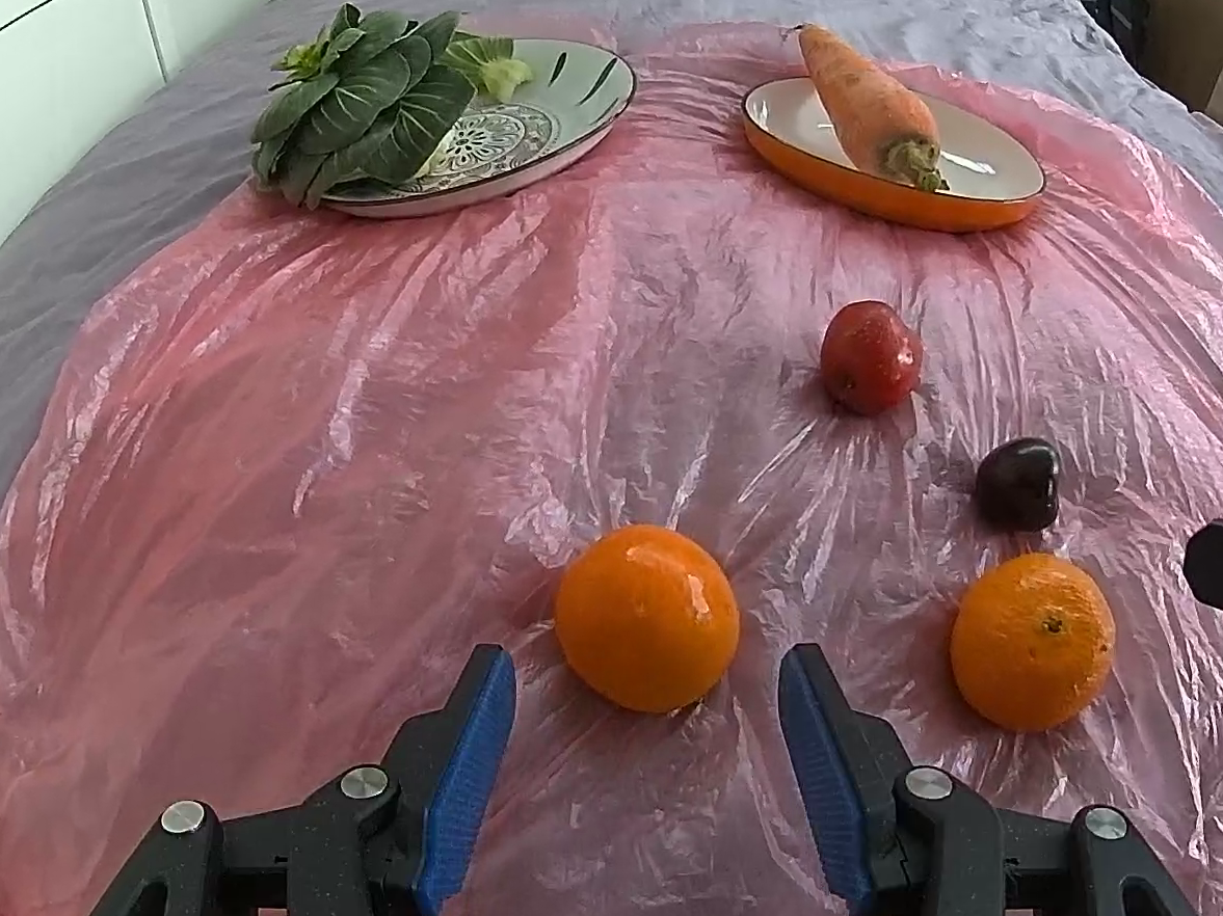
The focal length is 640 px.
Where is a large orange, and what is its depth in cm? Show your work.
Position in the image: (646, 608)
Edge pixels: (582, 553), (713, 685)
Size in the image = √((713 - 582)² + (685 - 553)²) = 186 px
Real size ≈ 4.0 cm
Depth = focal length × real size / size in the image = 640 × 4.0 / 186 = 13.8 cm
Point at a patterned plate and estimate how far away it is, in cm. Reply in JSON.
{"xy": [502, 147], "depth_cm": 29.5}
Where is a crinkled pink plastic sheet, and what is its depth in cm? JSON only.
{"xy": [323, 457], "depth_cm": 16.1}
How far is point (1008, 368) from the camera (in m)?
0.195
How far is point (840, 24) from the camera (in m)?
0.438
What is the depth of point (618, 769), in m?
0.129
